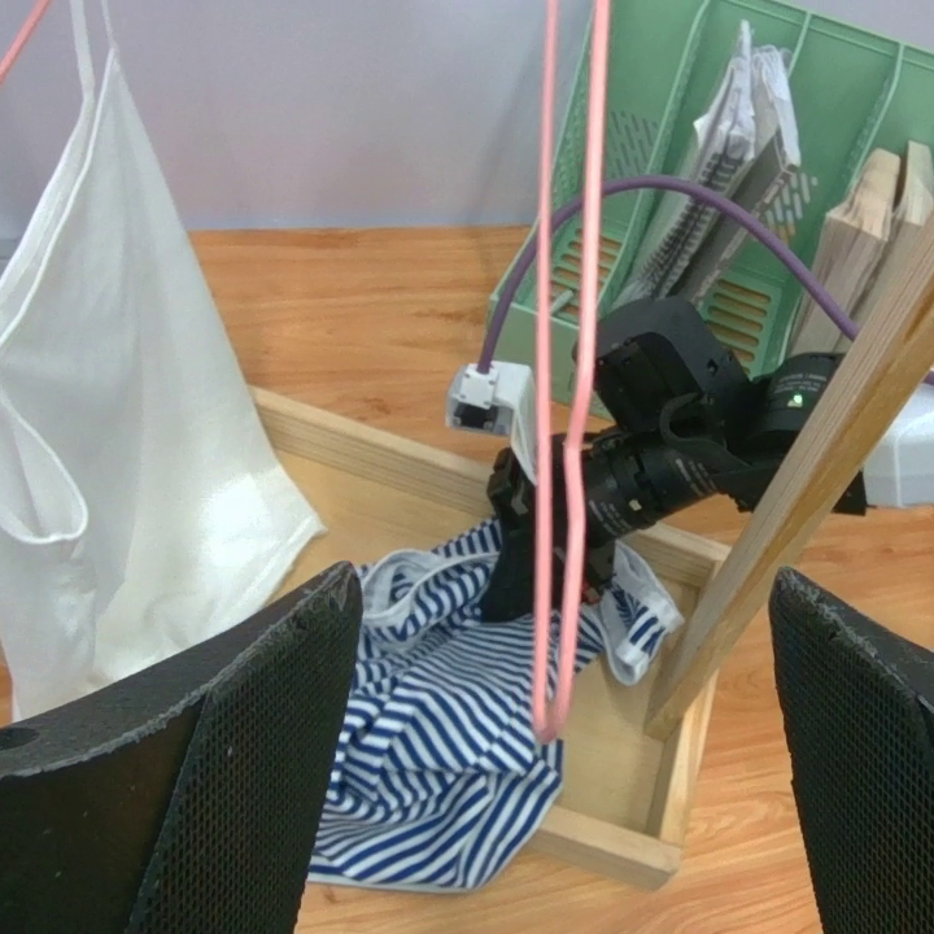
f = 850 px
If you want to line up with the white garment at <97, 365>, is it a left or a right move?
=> Left, as far as I can tell.
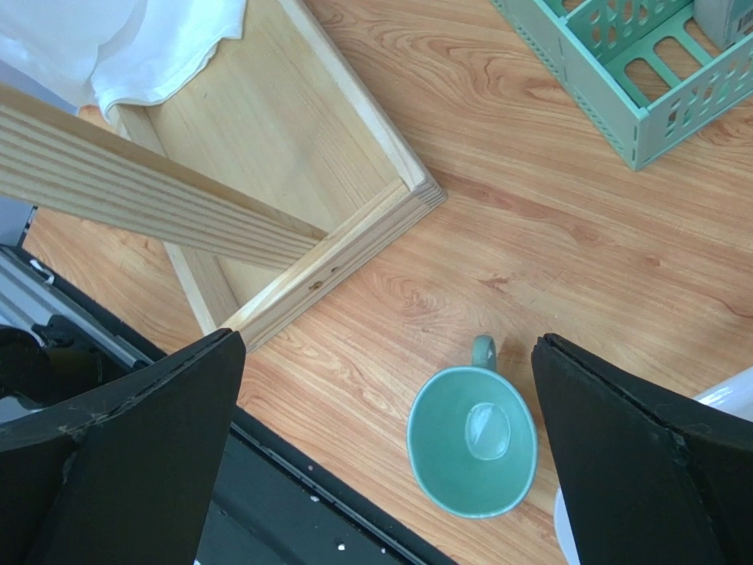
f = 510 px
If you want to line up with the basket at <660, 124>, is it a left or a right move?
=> Right, as far as I can tell.
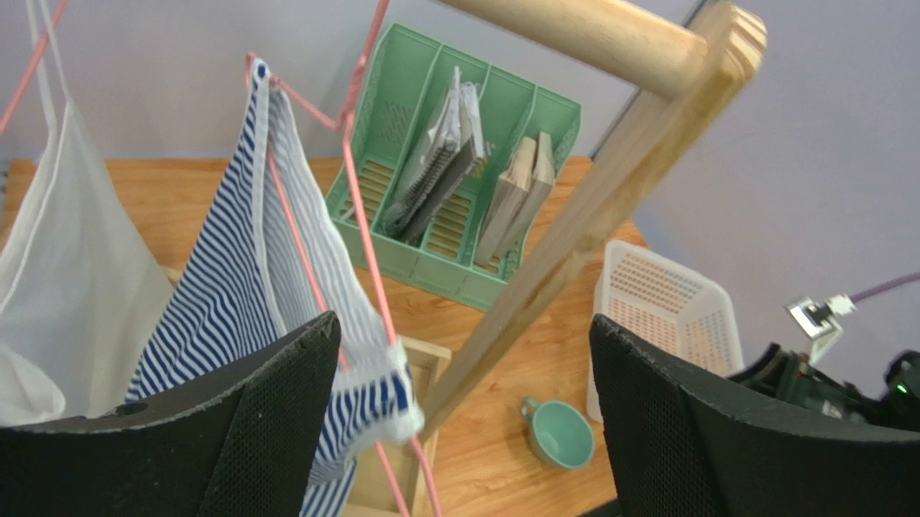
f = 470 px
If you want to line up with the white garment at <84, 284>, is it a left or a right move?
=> Left, as far as I can tell.
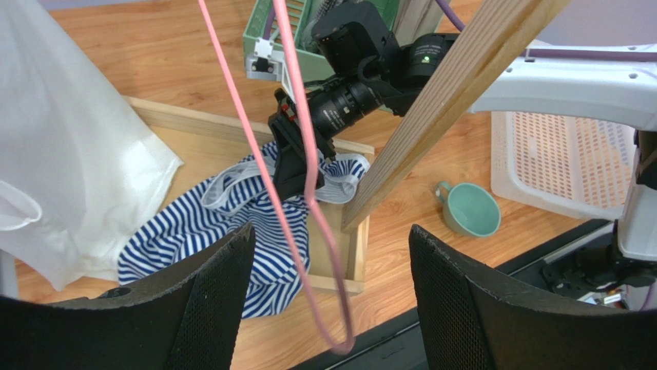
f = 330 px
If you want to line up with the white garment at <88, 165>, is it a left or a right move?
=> Left, as far as I can tell.
